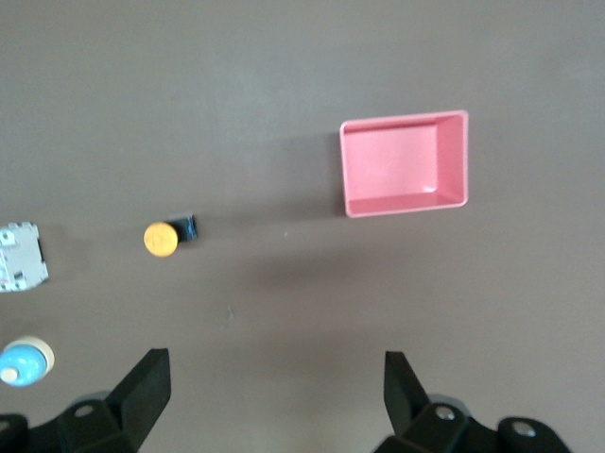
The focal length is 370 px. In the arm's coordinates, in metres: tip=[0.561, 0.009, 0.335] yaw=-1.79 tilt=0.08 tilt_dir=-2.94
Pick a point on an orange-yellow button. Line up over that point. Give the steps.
Orange-yellow button: pixel (161, 238)
Spot straight below the gripper: (286, 226)
Error right in the picture ≈ -0.141 m
Error up in the picture ≈ 0.003 m
Picture right, in the arm's axes = (cos(yaw), sin(yaw)) = (cos(-1.79), sin(-1.79)) = (-0.217, -0.976)
Picture up, in the arm's axes = (-sin(yaw), cos(yaw)) = (0.976, -0.217)
Move = error right × picture right + error up × picture up = -0.141 × (-0.217, -0.976) + 0.003 × (0.976, -0.217) = (0.034, 0.137) m
Target = tip + move = (0.561, 0.009) + (0.034, 0.137) = (0.595, 0.146) m
Distance to move = √(0.034² + 0.137²) = 0.141 m
Lined up to begin with (within 0.02 m)? 0.141 ≥ 0.02, so no
